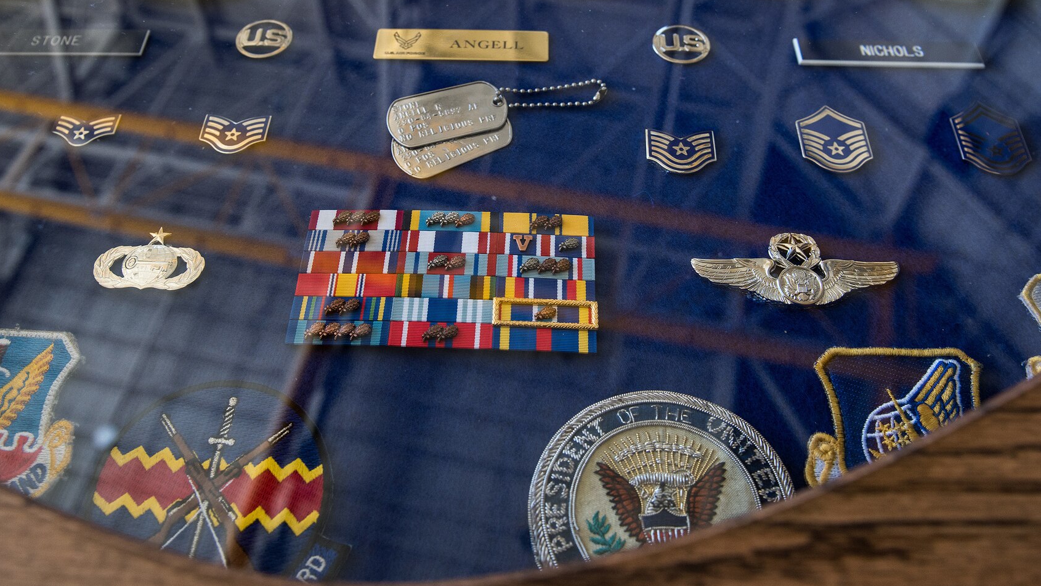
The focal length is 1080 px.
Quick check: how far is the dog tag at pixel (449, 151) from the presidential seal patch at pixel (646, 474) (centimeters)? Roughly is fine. Estimated: 14 cm.
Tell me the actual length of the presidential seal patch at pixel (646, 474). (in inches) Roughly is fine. Best guess, 3 in.
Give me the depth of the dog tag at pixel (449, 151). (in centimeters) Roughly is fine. It's roughly 40 cm from the lens.
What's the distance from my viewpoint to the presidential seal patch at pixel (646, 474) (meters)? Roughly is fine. 0.33 m.
